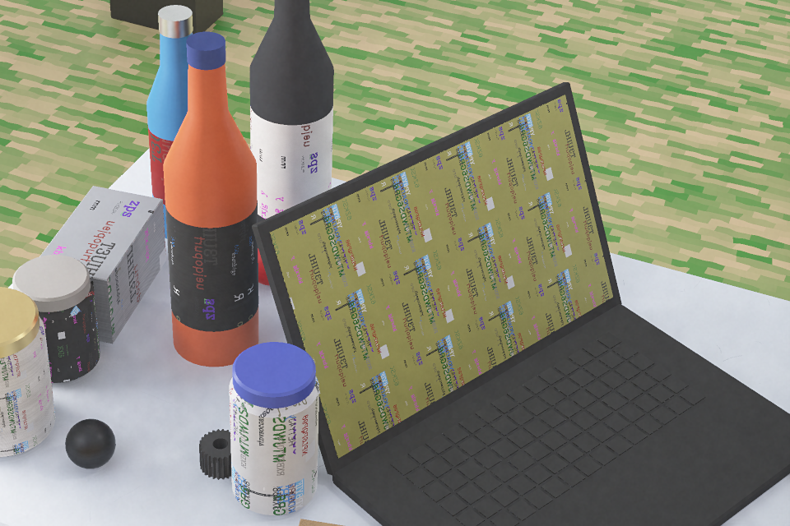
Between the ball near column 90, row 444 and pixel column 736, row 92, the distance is 2.53m.
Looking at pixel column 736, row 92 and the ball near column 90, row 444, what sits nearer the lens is the ball near column 90, row 444.
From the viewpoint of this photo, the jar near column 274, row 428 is 1.14m away.
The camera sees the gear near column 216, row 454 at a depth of 1.22m.
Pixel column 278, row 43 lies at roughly 1.35m from the camera.
